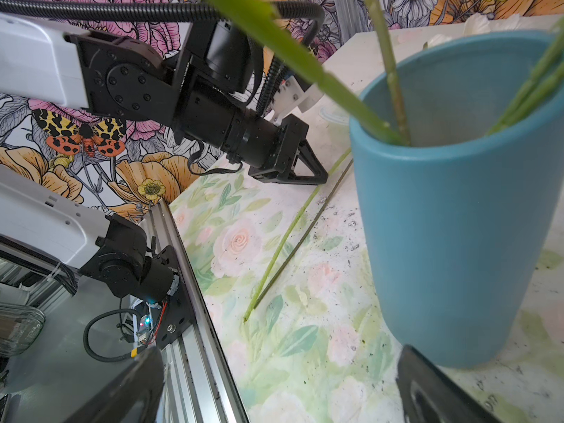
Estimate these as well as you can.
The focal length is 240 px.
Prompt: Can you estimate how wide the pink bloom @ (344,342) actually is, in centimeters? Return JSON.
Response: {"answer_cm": 3.0}

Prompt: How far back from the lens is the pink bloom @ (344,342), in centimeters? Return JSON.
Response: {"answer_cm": 25.7}

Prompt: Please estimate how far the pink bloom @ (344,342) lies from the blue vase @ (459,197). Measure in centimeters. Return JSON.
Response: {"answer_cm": 22.0}

